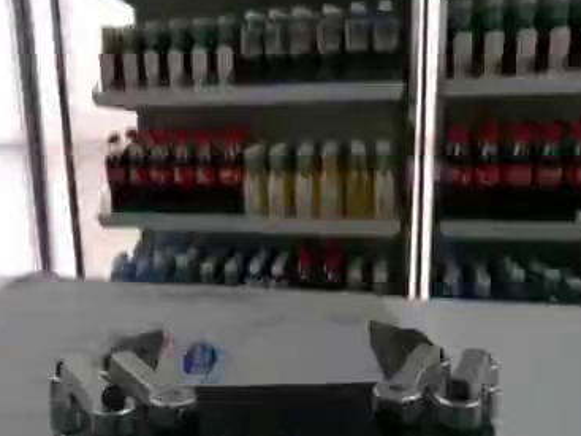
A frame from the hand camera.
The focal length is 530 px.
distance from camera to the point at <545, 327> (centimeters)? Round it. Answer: 51 cm from the camera.
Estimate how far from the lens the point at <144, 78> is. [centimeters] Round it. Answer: It's roughly 139 cm from the lens.
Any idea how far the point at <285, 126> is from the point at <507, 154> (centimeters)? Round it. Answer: Estimated: 55 cm.
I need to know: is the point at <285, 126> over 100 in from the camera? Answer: No.
